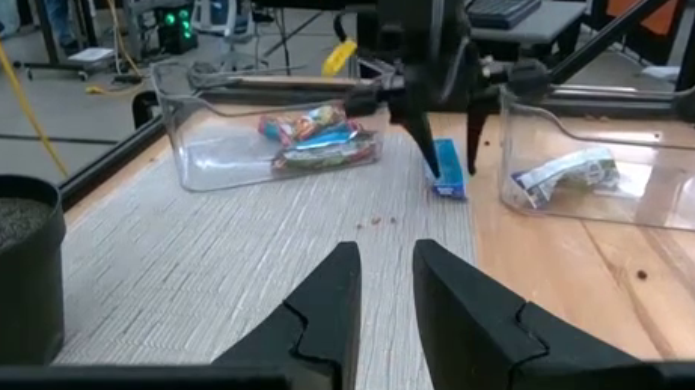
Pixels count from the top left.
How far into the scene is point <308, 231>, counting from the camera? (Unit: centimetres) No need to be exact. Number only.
44
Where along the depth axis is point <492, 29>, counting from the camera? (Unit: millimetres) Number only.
1008
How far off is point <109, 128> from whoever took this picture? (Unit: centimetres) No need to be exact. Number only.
284
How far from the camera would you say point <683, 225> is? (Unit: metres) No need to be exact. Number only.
0.45
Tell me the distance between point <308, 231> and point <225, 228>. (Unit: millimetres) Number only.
76
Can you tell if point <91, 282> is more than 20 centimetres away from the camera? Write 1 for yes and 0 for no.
1
